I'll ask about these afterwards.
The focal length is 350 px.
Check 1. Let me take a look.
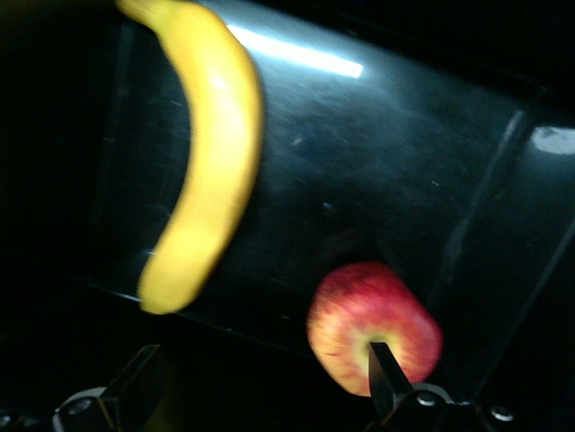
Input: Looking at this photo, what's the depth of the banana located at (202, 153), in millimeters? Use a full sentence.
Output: The banana located at (202, 153) is at a depth of 185 millimetres.
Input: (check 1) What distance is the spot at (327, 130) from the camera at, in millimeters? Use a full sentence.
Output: The range from the camera to the spot at (327, 130) is 213 millimetres.
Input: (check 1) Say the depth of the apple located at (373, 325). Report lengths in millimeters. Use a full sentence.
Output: The distance between the lens and the apple located at (373, 325) is 181 millimetres.
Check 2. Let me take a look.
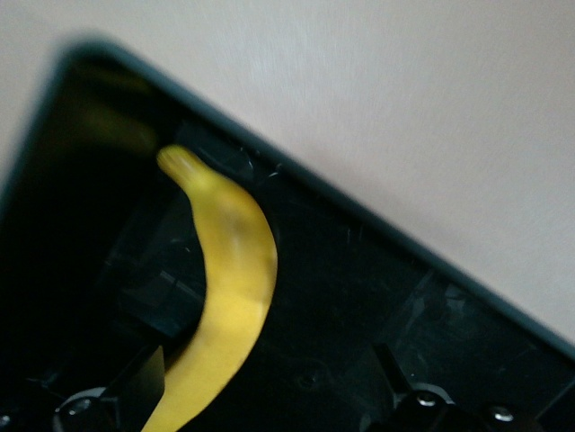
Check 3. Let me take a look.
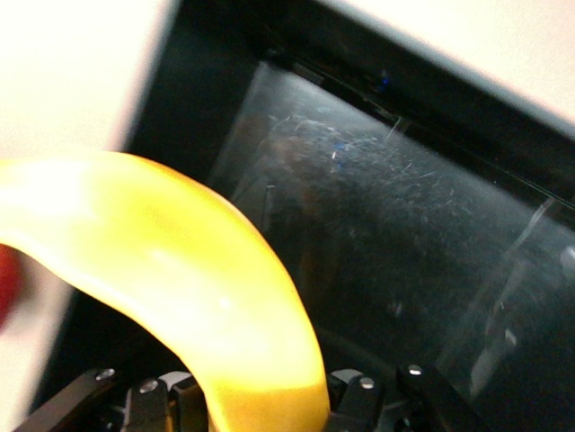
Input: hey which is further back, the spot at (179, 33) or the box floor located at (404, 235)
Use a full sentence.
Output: Of the spot at (179, 33) and the box floor located at (404, 235), the camera is farther from the box floor located at (404, 235).
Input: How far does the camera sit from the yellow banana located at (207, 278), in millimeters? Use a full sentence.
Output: In this image, the depth of the yellow banana located at (207, 278) is roughly 94 millimetres.
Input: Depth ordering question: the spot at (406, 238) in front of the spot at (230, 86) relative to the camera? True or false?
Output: False
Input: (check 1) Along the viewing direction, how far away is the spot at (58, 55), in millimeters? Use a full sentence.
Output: The estimated depth of the spot at (58, 55) from the camera is 167 millimetres.
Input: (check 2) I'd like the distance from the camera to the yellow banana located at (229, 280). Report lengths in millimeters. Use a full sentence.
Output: Looking through the camera, the yellow banana located at (229, 280) is about 182 millimetres away.
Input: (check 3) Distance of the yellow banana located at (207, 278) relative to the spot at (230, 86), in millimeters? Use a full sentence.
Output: From the spot at (230, 86) to the yellow banana located at (207, 278) it is 129 millimetres.
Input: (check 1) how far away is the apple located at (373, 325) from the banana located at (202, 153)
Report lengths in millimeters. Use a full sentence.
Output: A straight line from the banana located at (202, 153) to the apple located at (373, 325) would be 127 millimetres long.
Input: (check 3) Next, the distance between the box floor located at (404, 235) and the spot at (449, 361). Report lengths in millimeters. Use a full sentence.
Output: The Euclidean distance from the box floor located at (404, 235) to the spot at (449, 361) measures 95 millimetres.
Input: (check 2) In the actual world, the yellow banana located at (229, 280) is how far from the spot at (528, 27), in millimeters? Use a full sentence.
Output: distance from the yellow banana located at (229, 280) to the spot at (528, 27) is roughly 204 millimetres
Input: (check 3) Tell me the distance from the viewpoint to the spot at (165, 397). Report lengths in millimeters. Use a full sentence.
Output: The distance from the camera to the spot at (165, 397) comes out to 108 millimetres.
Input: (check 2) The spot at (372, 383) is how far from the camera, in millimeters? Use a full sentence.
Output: The distance from the camera to the spot at (372, 383) is 144 millimetres.
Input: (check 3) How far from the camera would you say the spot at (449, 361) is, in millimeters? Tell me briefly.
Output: The depth of the spot at (449, 361) is 235 millimetres.
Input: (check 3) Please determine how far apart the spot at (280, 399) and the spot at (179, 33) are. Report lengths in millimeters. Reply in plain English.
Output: Straight-line distance, the spot at (280, 399) to the spot at (179, 33): 133 millimetres.
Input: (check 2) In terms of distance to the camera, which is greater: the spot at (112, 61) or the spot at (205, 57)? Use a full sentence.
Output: From the camera's viewpoint, the farther of the spot at (112, 61) and the spot at (205, 57) is the spot at (205, 57).
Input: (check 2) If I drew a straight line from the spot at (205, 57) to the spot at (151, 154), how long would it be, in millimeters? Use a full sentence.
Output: The direct distance between the spot at (205, 57) and the spot at (151, 154) works out to 59 millimetres.
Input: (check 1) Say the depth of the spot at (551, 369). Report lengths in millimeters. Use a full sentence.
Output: Looking through the camera, the spot at (551, 369) is about 207 millimetres away.
